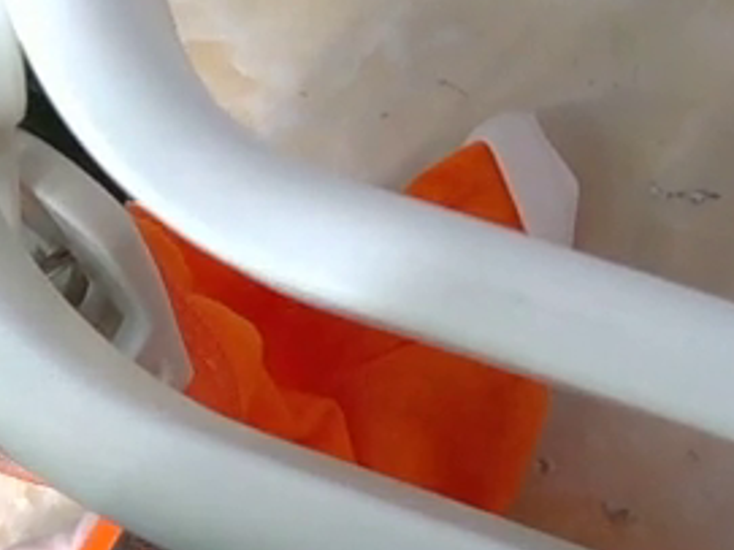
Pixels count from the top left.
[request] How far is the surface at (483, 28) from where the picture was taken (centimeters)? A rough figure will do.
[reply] About 21 centimeters.
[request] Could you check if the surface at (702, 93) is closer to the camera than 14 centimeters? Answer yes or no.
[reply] No.
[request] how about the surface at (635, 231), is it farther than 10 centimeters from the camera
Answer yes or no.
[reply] Yes.
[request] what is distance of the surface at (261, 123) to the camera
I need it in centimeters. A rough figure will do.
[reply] 23 centimeters from the camera.
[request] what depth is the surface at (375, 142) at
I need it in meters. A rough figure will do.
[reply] The camera is 0.22 meters from the surface at (375, 142).
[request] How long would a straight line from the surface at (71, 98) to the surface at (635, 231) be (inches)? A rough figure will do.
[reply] That's roughly 6 inches.
